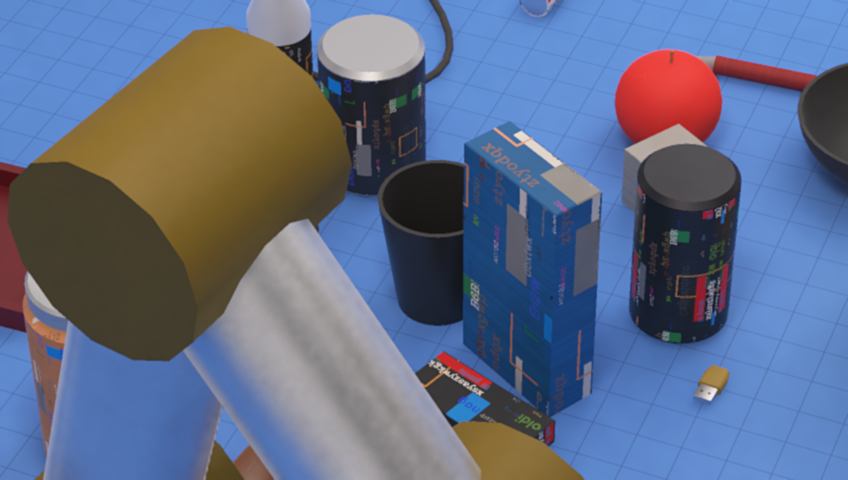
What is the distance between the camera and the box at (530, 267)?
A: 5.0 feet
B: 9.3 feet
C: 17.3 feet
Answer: A
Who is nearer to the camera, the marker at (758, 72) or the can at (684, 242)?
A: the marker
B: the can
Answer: B
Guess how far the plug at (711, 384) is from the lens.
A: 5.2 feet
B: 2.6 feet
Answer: A
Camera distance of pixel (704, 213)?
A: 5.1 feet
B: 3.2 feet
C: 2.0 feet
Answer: A
